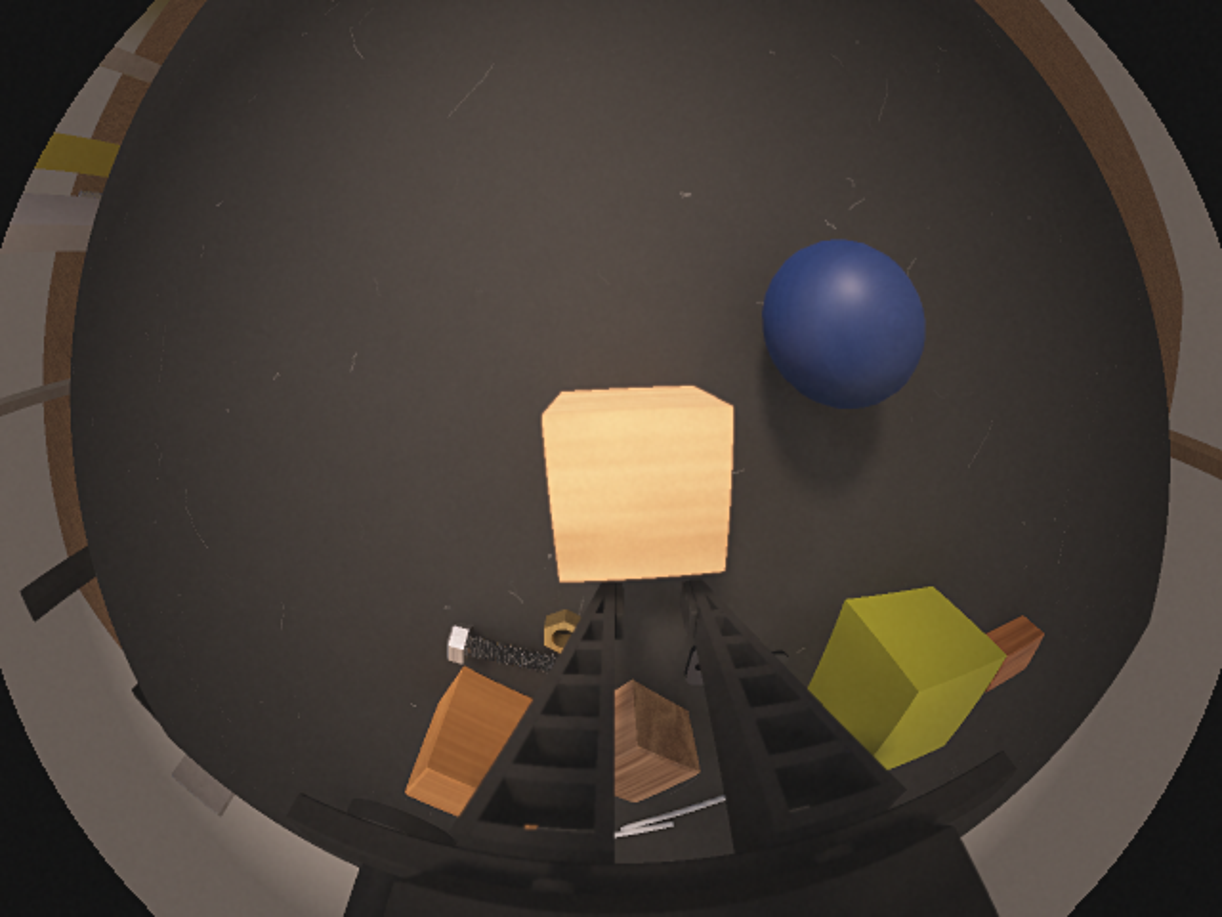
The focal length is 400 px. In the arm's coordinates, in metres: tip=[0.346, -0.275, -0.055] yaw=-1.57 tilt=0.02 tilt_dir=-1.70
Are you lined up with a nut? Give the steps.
Nut: pixel (554, 623)
Spot straight below the gripper: (646, 566)
Gap right in the image ≈ -0.028 m
Gap up in the image ≈ -0.017 m
Image right, in the arm's axes = (cos(yaw), sin(yaw)) = (cos(-1.57), sin(-1.57)) = (0.001, -1.000)
Image up, in the arm's axes = (-sin(yaw), cos(yaw)) = (1.000, 0.001)
Move = gap right × image right + gap up × image up = -0.028 × (0.001, -1.000) + (-0.017) × (1.000, 0.001) = (-0.017, 0.028) m
Target = tip + move = (0.346, -0.275) + (-0.017, 0.028) = (0.329, -0.247) m
Length of the move = √((-0.017)² + 0.028²) = 0.033 m
Lined up (within 0.02 m)? 0.033 ≥ 0.02, so no
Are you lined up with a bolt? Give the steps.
Bolt: pixel (493, 650)
Spot straight below the gripper: (646, 566)
Gap right in the image ≈ -0.049 m
Gap up in the image ≈ -0.029 m
Image right, in the arm's axes = (cos(yaw), sin(yaw)) = (cos(-1.57), sin(-1.57)) = (0.001, -1.000)
Image up, in the arm's axes = (-sin(yaw), cos(yaw)) = (1.000, 0.001)
Move = gap right × image right + gap up × image up = -0.049 × (0.001, -1.000) + (-0.029) × (1.000, 0.001) = (-0.029, 0.049) m
Target = tip + move = (0.346, -0.275) + (-0.029, 0.049) = (0.317, -0.226) m
Length of the move = √((-0.029)² + 0.049²) = 0.057 m
Lined up (within 0.02 m)? 0.057 ≥ 0.02, so no
